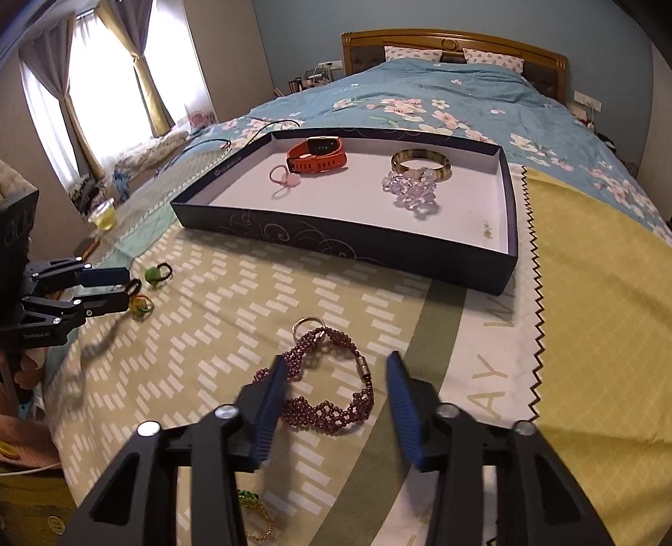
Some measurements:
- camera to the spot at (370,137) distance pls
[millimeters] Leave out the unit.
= 290
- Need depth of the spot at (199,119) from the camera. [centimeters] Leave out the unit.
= 202.2
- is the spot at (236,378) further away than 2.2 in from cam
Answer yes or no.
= Yes.
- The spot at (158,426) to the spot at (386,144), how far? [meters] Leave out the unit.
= 0.320
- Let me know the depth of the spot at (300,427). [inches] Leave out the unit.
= 4.3
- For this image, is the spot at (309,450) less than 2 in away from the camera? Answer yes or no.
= No.
